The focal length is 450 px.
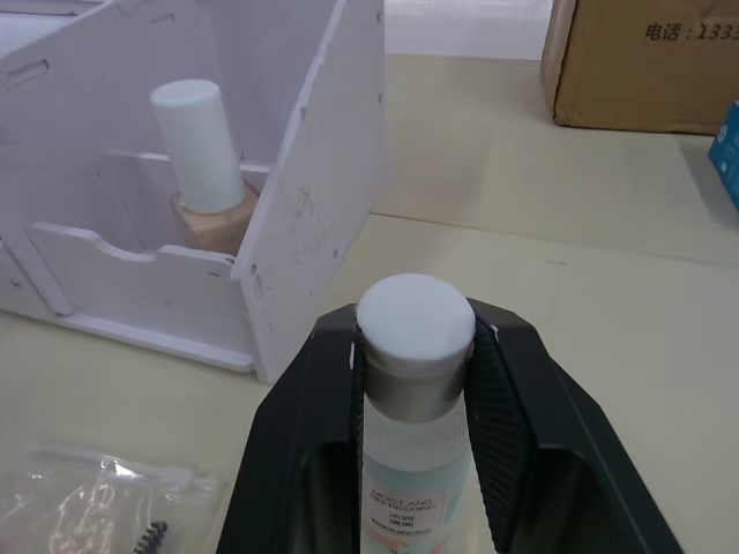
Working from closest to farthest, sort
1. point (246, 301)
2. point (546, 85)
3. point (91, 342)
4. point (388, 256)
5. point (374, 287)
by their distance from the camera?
point (374, 287) → point (246, 301) → point (91, 342) → point (388, 256) → point (546, 85)

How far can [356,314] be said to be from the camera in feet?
0.287

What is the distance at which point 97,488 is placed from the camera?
170 mm

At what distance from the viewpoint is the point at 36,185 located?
0.652 feet

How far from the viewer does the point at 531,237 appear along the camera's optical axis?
0.938 ft

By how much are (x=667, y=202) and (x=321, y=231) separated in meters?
0.246

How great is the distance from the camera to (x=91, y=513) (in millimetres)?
164

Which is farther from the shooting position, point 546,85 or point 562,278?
point 546,85

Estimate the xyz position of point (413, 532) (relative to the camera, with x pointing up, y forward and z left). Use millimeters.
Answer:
(-66, 115, -11)

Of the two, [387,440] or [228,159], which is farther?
[228,159]

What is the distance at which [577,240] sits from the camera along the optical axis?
0.920 ft

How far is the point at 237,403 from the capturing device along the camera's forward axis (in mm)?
199

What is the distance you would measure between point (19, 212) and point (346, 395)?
202mm

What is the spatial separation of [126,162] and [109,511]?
0.158 meters

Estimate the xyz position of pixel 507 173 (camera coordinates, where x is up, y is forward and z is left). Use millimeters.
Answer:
(77, 349, -106)

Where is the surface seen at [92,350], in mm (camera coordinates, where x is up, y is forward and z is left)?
(-38, 225, 138)

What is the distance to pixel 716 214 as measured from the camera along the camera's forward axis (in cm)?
29.8

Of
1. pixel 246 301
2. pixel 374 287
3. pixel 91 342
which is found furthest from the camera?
pixel 91 342

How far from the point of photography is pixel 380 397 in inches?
3.39

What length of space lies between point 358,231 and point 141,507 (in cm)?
18.8

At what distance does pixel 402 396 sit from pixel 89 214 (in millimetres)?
209

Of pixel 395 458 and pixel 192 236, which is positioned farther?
pixel 192 236
